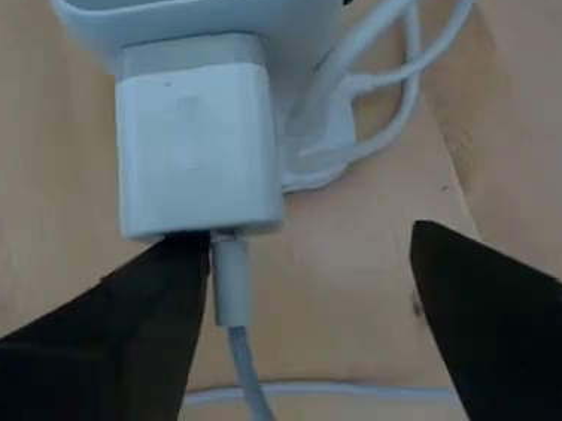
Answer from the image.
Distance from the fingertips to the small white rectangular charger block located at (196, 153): 4 cm.
